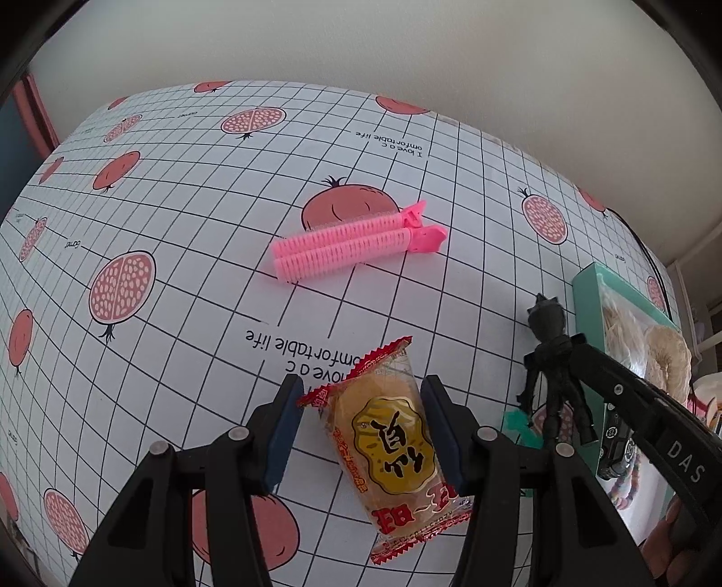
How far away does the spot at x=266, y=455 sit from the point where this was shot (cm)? 6.8 cm
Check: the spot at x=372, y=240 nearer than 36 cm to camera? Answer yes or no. yes
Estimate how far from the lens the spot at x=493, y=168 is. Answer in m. 0.225 m
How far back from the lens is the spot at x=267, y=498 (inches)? 4.2 in
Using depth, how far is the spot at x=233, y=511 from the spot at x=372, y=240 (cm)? 13.6 cm
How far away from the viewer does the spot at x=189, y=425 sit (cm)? 11.6 cm
